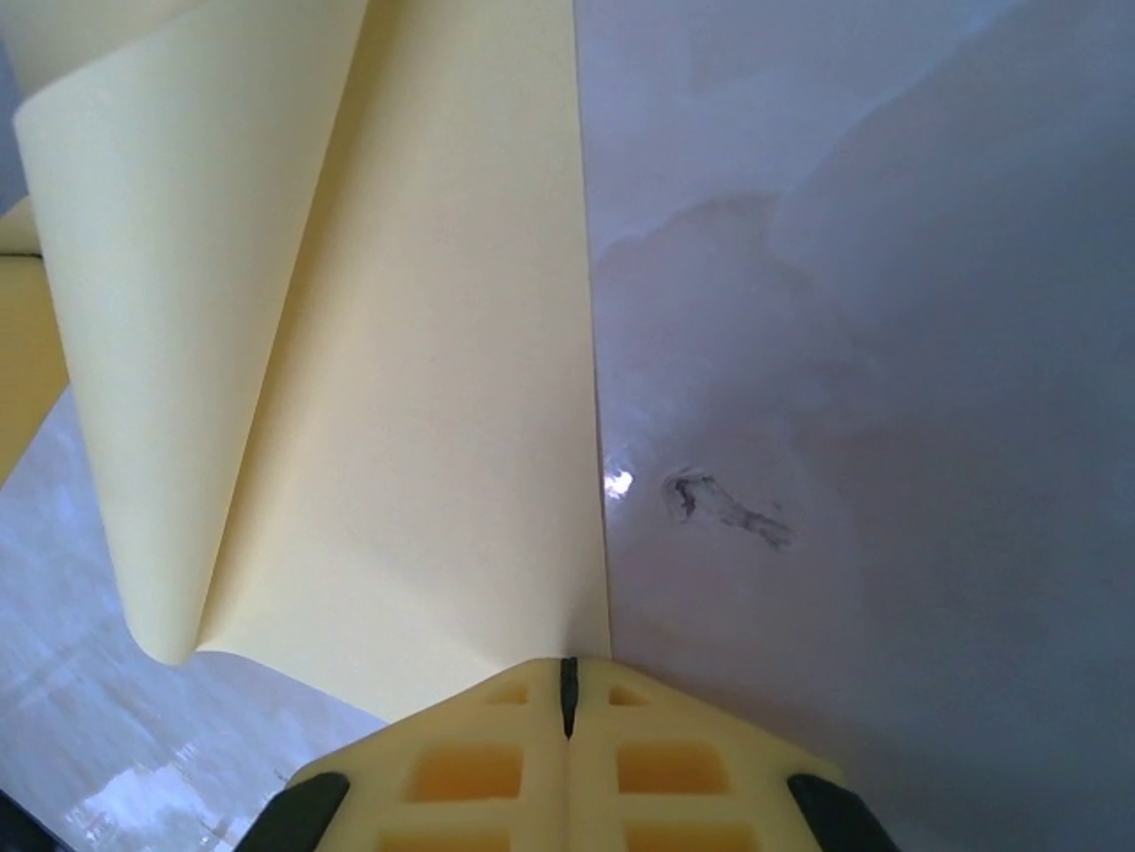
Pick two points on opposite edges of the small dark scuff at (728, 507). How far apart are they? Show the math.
True size ≈ 1.3 cm
Edge pixels: (664, 488), (785, 524)
Size in the image = √((785 − 664)² + (524 − 488)²) = 126 px
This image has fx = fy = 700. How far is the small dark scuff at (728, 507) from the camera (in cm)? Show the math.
Depth = focal length × true size / size in the image = 700 × 1.3 / 126 = 7.2 cm
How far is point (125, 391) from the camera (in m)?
0.09
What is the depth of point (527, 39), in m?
0.07
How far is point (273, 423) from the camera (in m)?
0.11
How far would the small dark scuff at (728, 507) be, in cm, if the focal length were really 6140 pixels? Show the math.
Depth = focal length × true size / size in the image = 6140 × 1.3 / 126 = 63.3 cm
